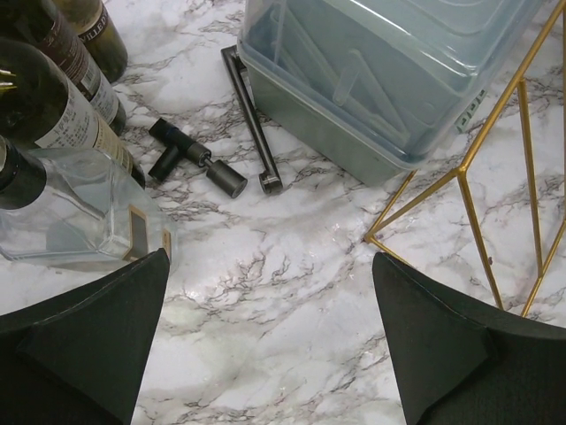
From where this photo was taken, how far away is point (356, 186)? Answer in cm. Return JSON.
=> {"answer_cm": 42.1}
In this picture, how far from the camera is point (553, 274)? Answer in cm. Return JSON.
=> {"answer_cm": 41.5}
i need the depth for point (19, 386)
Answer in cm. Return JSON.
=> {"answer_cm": 6.6}
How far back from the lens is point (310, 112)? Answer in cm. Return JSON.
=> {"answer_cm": 34.0}
